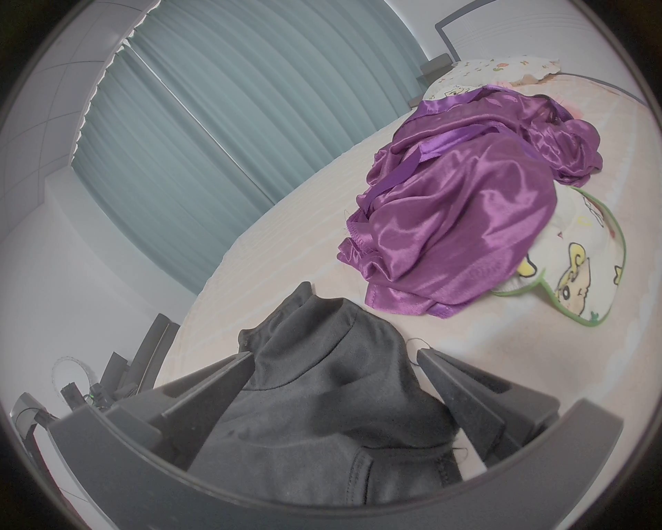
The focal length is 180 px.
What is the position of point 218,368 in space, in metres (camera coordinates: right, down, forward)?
(-0.051, 0.046, 0.066)

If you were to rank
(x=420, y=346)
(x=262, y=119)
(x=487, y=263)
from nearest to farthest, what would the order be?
1. (x=487, y=263)
2. (x=420, y=346)
3. (x=262, y=119)

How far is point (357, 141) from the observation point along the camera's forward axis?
1.181 m

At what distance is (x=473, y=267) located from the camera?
0.078 meters

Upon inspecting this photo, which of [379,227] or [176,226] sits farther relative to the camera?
[176,226]

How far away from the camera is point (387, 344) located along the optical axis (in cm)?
11.0

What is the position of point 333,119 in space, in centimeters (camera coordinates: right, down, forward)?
(2.0, -104.6, 107.5)

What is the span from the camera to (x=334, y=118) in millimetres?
1069

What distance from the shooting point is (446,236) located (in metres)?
0.093

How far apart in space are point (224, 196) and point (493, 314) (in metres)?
1.742

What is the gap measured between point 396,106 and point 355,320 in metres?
1.611

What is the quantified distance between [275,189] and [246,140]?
451 millimetres

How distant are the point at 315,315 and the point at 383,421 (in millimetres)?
105

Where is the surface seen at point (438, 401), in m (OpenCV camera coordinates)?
(0.059, 0.074, 0.074)

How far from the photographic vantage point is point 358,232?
0.148 m

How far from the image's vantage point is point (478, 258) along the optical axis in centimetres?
7.6

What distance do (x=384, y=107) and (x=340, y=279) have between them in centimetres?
150.2

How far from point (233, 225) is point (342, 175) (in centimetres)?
136.0

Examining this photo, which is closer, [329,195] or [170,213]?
[329,195]

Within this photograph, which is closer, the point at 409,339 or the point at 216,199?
the point at 409,339

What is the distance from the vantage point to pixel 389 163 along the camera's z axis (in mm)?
136

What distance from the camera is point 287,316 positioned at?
0.637ft

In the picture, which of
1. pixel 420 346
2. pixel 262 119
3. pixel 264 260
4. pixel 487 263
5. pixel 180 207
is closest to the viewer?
pixel 487 263
